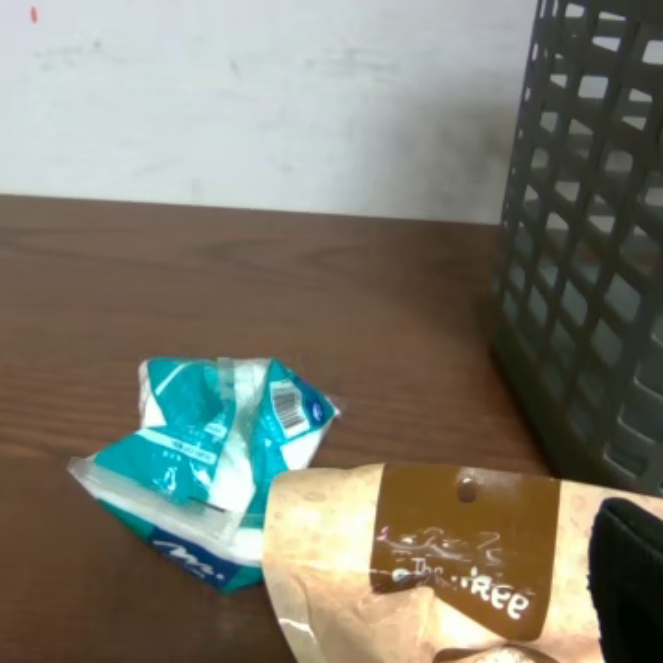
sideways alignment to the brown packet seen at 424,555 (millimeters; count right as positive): 66
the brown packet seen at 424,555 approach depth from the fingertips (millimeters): 97
